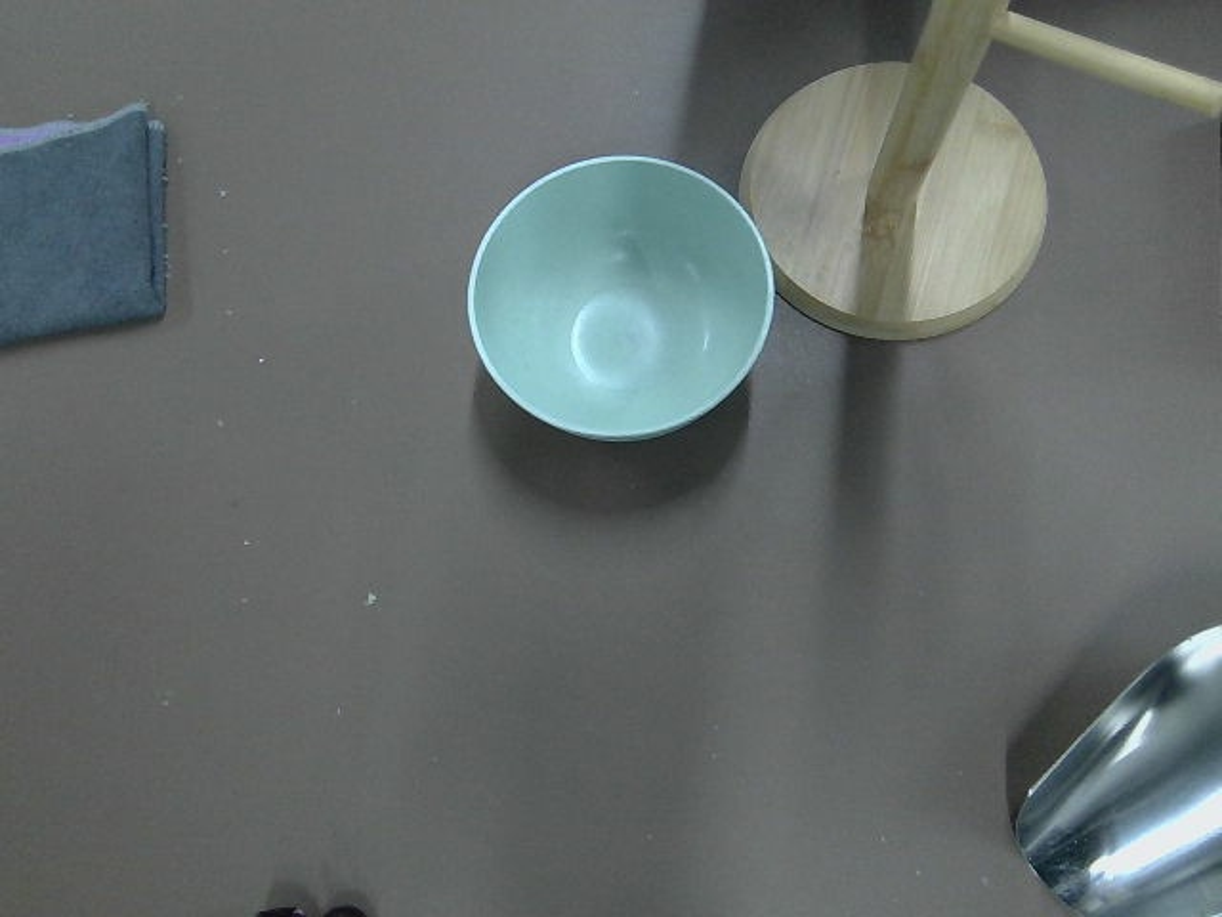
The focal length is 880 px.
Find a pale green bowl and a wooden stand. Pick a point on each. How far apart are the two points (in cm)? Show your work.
Pale green bowl: at (621, 287), depth ~ 43.1 cm
Wooden stand: at (892, 190), depth ~ 41.3 cm
Gap in the image plane ~ 13.4 cm
Depth gap = 43.1 - 41.3 = 1.8 cm
Total distance = sqrt(gap in the image plane**2 + depth gap**2) = sqrt(13.4**2 + 1.8**2) = 13.5 cm
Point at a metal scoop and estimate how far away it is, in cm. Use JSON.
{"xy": [1117, 830], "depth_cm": 35.2}
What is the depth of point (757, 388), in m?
0.427
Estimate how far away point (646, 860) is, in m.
0.377
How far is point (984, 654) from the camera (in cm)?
38.9
